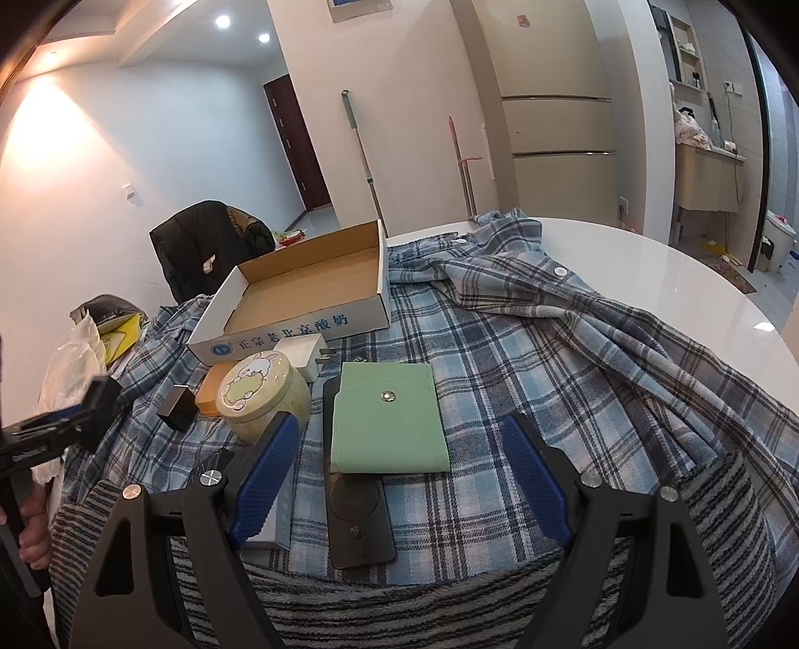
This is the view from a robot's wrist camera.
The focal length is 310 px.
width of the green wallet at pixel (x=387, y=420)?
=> 6.9 cm
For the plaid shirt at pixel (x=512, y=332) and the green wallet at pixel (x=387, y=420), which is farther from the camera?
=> the plaid shirt
